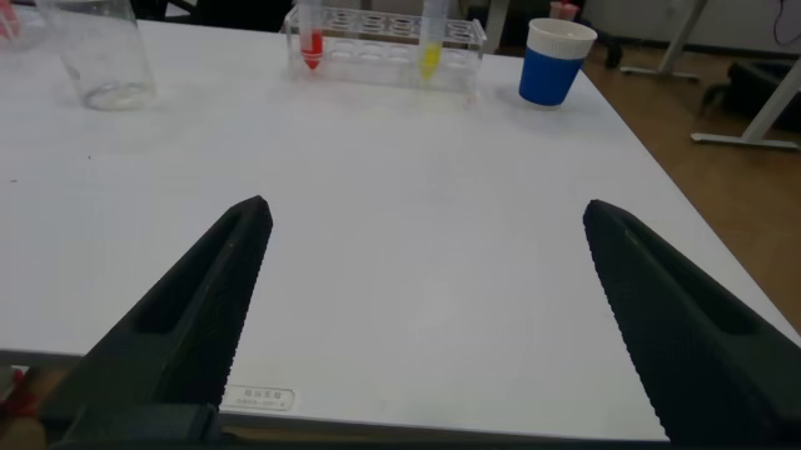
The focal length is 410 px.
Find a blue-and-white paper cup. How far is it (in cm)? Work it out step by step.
Pixel: (560, 38)
Endpoints: (525, 58), (579, 67)
Span in pixels = √((579 - 525)² + (67 - 58)²) = 55 px
Physical span ≈ 6.3 cm
Distance from the camera = focal length · physical span / span in pixels = 410 · 6.3 / 55 = 47.0 cm
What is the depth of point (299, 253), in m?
0.302
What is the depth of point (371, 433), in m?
0.221
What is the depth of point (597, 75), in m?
2.661
